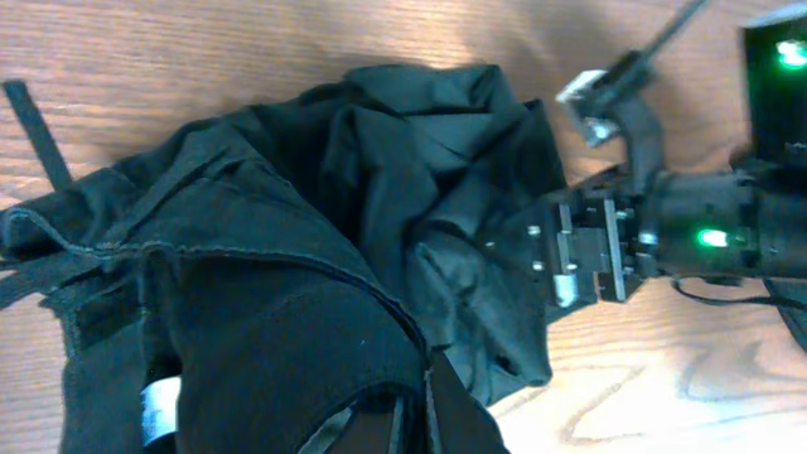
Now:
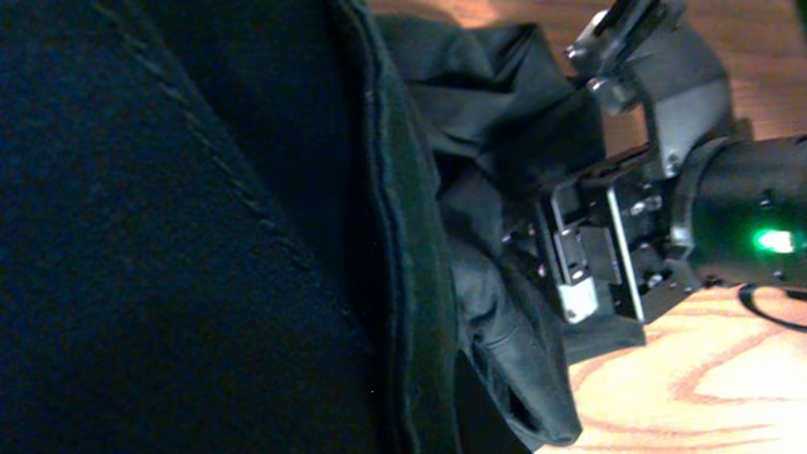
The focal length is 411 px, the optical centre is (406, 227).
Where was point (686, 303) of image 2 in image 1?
[562, 360]
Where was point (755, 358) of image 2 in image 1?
[618, 402]
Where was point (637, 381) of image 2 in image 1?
[527, 431]
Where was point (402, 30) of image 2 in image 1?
[319, 146]
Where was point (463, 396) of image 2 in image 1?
on the gripper
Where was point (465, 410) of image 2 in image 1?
on the gripper
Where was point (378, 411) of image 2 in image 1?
on the gripper
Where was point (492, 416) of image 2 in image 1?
on the gripper
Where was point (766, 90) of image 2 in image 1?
hidden
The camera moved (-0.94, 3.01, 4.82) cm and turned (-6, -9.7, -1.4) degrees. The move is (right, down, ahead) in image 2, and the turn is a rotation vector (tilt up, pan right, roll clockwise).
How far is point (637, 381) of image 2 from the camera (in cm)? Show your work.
In image 1: (527, 431)
Lens distortion: small
Without the rotation = (527, 431) rotated by (6, 9.7, 1.4) degrees = (595, 395)
Disparity in x = 595 − 637 = -42 px
Pixels from centre = 595 − 406 = 189 px
Depth = (focal length × move right − pixels from centre × move ahead) / disparity = (411 × (-0.94) − 189 × 4.82) / (-42) = (-386.34 − 910.98) / (-42) = -1297.32 / (-42) = 30.9 cm
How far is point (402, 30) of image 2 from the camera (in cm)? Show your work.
In image 1: (319, 146)
Lens distortion: small
Without the rotation = (319, 146) rotated by (6, 9.7, 1.4) degrees = (391, 101)
Disparity in y = 101 − 30 = 71 px
Pixels from centre = 101 − 227 = -126 px
Depth = (focal length × move down − pixels from centre × move ahead) / disparity = (411 × 3.01 − (-126) × 4.82) / 71 = (1237.11 − (-607.32)) / 71 = 1844.43 / 71 = 26.0 cm
